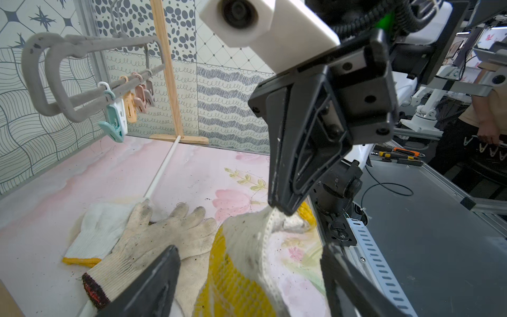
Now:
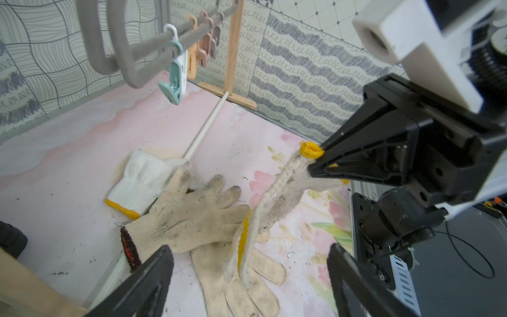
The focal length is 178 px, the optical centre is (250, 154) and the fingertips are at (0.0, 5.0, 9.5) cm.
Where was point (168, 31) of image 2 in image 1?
[101, 86]
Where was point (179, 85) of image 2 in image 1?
[119, 125]
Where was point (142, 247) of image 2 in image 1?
[108, 285]
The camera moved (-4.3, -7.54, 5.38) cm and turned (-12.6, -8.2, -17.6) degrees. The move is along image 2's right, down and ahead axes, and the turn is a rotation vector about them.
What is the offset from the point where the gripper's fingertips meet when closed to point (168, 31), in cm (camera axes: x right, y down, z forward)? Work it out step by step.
Match in image 1: (101, 86)
Lens distortion: small
Corrected for the turn = (101, 86) rotated by (12.6, 8.2, 17.6) degrees = (156, 4)
Parallax in y = 4 − 31 = -27 px
Pixels from centre = 4 − 154 = -150 px
Depth = (focal length × move down − pixels from centre × move ahead) / parallax = (178 × (-7.54) − (-150) × 5.38) / (-27) = (-1342.12 − (-807)) / (-27) = -535.12 / (-27) = 19.8 cm
Right of the camera ≈ -9.0 cm
Down from the camera ≈ -12.9 cm
From the fingertips = (right, down, depth) − fingertips = (-9.0, -12.9, 19.8) − (0.0, 5.0, 9.5) = (-9.0, -17.9, 10.3) cm
Between the fingers? no
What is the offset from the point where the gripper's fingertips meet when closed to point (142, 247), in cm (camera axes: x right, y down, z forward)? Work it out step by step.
Match in image 1: (108, 285)
Lens distortion: small
Corrected for the turn = (108, 285) rotated by (12.6, 8.2, 17.6) degrees = (135, 189)
Parallax in y = 189 − 247 = -58 px
Pixels from centre = 189 − 154 = 35 px
Depth = (focal length × move down − pixels from centre × move ahead) / parallax = (178 × (-7.54) − 35 × 5.38) / (-58) = (-1342.12 − 188.3) / (-58) = -1530.42 / (-58) = 26.4 cm
Right of the camera ≈ -16.0 cm
Down from the camera ≈ 13.0 cm
From the fingertips = (right, down, depth) − fingertips = (-16.0, 13.0, 26.4) − (0.0, 5.0, 9.5) = (-16.0, 8.0, 16.9) cm
Between the fingers? no
